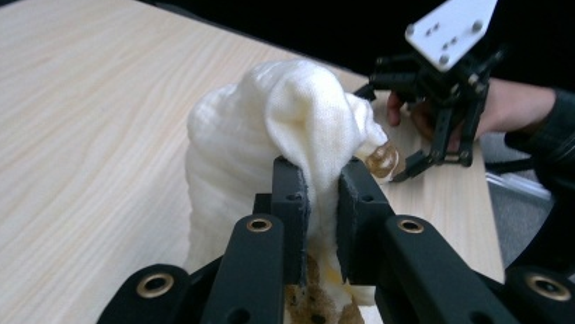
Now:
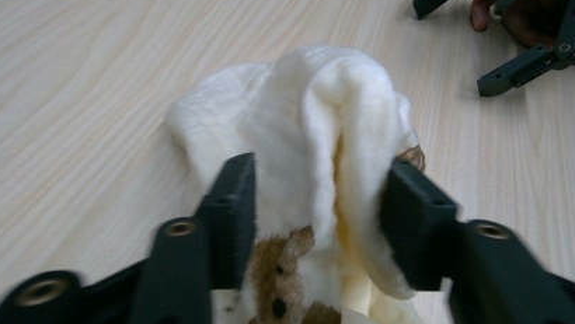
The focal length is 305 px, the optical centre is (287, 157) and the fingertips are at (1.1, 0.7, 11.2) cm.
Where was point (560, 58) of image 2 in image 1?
[434, 160]
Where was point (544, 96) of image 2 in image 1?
[438, 180]
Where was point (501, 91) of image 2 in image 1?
[402, 179]
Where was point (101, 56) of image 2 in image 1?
[97, 158]
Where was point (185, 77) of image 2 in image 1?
[166, 170]
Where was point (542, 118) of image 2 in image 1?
[434, 198]
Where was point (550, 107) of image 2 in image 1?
[441, 189]
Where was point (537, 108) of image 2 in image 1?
[432, 190]
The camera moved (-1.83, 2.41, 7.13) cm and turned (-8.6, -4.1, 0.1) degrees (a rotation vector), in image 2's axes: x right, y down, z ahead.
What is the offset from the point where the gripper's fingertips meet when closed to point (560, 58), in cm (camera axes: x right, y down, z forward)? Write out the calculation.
In image 1: (434, 160)
Lens distortion: small
With the camera's turn undone = (434, 160) rotated by (8.6, 4.1, -0.1) degrees = (464, 113)
Shift in x = 464 - 560 = -96 px
Pixels from centre = 464 - 287 = 177 px
Depth = (focal length × move right - pixels from centre × move ahead) / shift = (305 × (-1.83) - 177 × 7.13) / (-96) = (-558.15 - 1262.01) / (-96) = -1820.16 / (-96) = 19.0 cm
Right of the camera ≈ 17.2 cm
Down from the camera ≈ -6.3 cm
From the fingertips = (right, down, depth) - fingertips = (17.2, -6.3, 19.0) - (1.1, 0.7, 11.2) = (16.1, -7.0, 7.8) cm
Is that point where the fingertips would close? no
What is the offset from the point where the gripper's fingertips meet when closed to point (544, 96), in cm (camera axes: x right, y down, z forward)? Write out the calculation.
In image 1: (438, 180)
Lens distortion: small
With the camera's turn undone = (438, 180) rotated by (8.6, 4.1, -0.1) degrees = (466, 134)
Shift in x = 466 - 544 = -78 px
Pixels from centre = 466 - 287 = 179 px
Depth = (focal length × move right - pixels from centre × move ahead) / shift = (305 × (-1.83) - 179 × 7.13) / (-78) = (-558.15 - 1276.27) / (-78) = -1834.42 / (-78) = 23.5 cm
Right of the camera ≈ 20.1 cm
Down from the camera ≈ -4.8 cm
From the fingertips = (right, down, depth) - fingertips = (20.1, -4.8, 23.5) - (1.1, 0.7, 11.2) = (19.0, -5.5, 12.3) cm
Is that point where the fingertips would close? no
